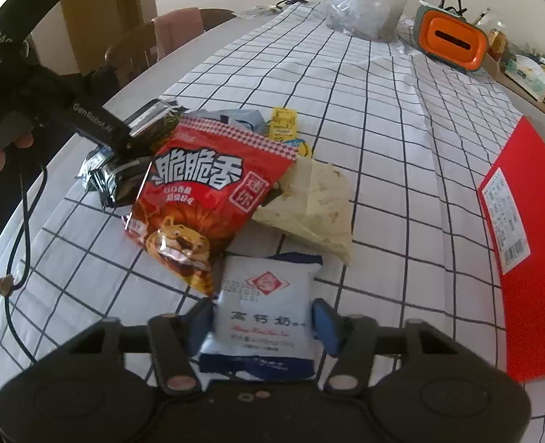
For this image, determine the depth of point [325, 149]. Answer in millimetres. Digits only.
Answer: 260
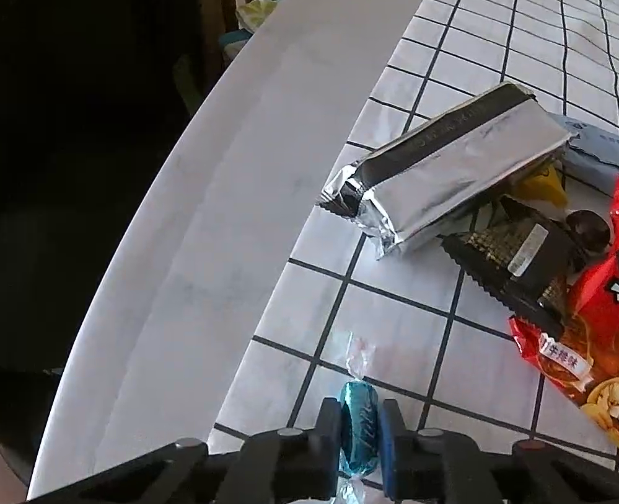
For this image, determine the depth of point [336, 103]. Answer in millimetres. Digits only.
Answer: 259
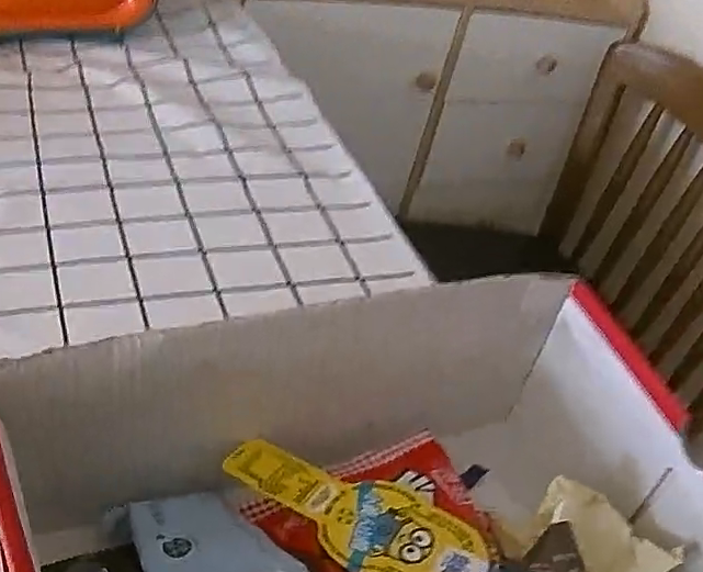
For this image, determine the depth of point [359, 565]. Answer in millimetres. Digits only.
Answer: 314
